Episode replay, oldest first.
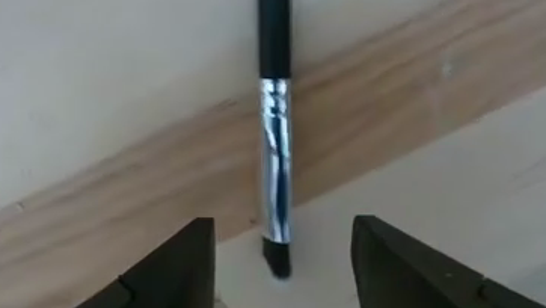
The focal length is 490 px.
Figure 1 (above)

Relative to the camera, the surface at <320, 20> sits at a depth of 11.5 centimetres.
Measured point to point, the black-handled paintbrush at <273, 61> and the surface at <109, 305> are 6.9 centimetres apart.
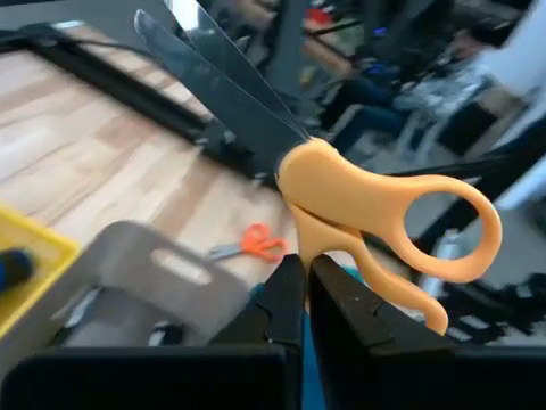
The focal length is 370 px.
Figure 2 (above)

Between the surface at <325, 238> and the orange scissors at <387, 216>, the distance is 1.9 centimetres.
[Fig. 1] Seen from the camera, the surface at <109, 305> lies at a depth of 6.4 centimetres.
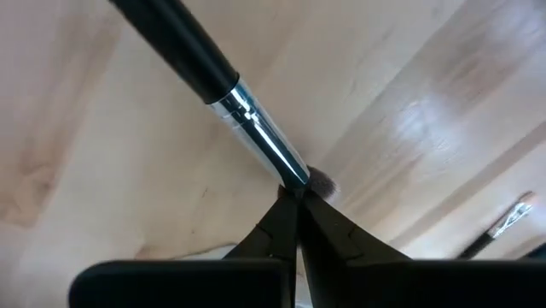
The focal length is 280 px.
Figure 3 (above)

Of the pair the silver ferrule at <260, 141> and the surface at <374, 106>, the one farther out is the surface at <374, 106>.
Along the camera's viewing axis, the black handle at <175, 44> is 6.6 centimetres out.
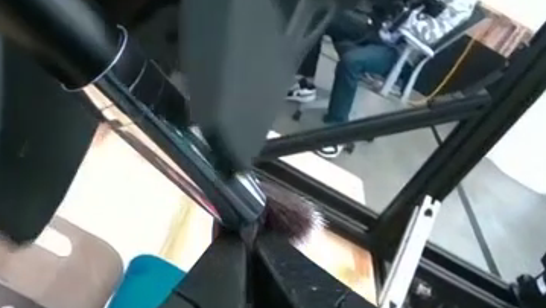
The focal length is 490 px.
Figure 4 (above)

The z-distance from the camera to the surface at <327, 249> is 62.0 centimetres.
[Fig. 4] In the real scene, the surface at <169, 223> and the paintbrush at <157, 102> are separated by 43.8 centimetres, point to point.
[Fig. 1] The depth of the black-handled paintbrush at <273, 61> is 11.4 centimetres.
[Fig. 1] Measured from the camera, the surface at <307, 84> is 11.8 centimetres away.
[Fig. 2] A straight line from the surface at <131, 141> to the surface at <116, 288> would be 25.4 centimetres long.
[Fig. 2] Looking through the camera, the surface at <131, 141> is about 53.5 centimetres away.
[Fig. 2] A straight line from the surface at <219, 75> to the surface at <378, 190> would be 5.2 centimetres long.
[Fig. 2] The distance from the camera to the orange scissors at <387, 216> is 10.5 centimetres.
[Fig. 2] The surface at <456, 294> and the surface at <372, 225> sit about 63.9 centimetres from each other.
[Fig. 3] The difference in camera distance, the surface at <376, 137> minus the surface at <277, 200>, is 2.9 centimetres.
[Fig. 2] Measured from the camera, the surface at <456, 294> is 64.9 centimetres away.
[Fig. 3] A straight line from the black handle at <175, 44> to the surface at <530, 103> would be 15.9 centimetres long.
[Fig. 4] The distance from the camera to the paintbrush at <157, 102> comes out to 7.7 centimetres.
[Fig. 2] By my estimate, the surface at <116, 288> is 35.6 centimetres from the camera.
